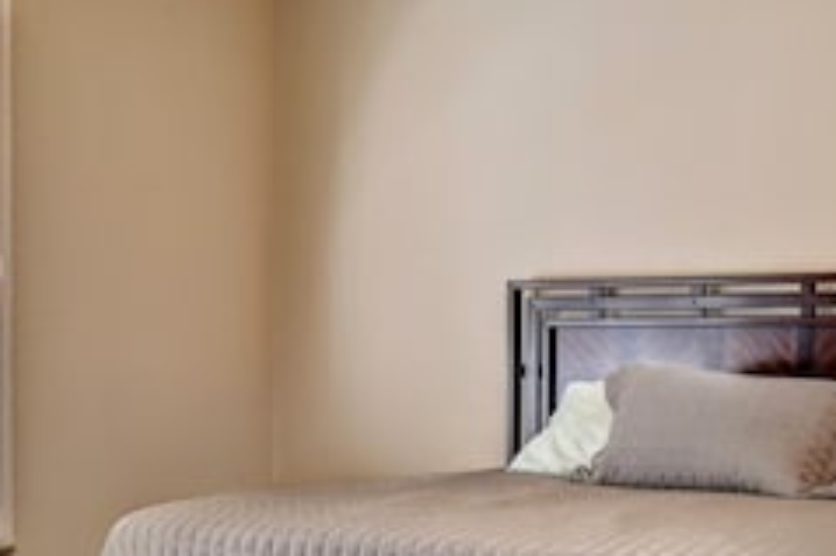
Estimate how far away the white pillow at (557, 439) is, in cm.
466.0
